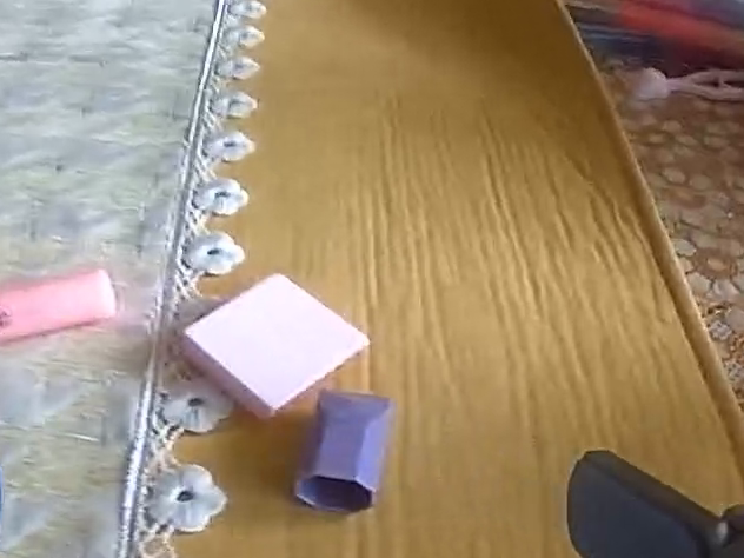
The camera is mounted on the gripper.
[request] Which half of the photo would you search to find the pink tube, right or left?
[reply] left
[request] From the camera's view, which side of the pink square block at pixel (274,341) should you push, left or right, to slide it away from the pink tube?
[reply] left
